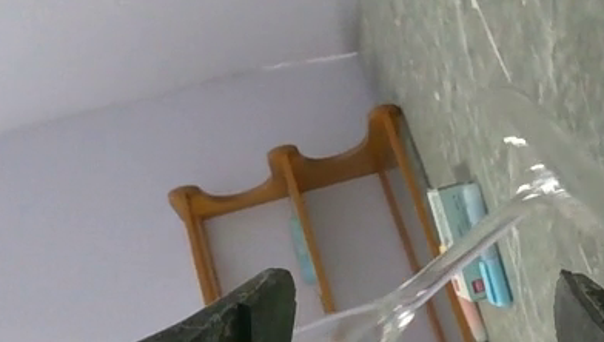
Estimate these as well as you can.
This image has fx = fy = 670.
Relative to the camera, the spot at (384, 54) is deeper than the spot at (506, 124) by 38 cm.
The spot at (432, 46) has a depth from the camera of 64 cm.
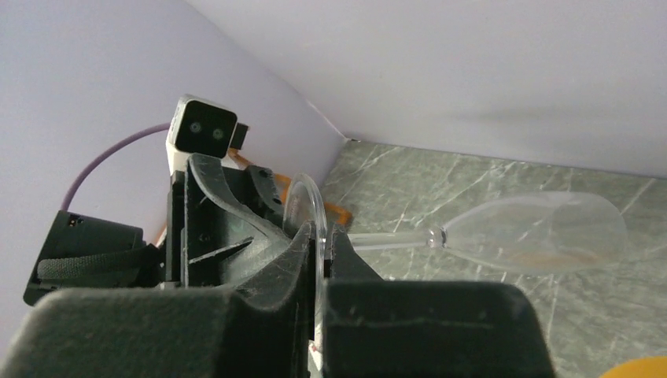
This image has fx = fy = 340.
The spot at (200, 136) has a depth from the camera of 26 cm.
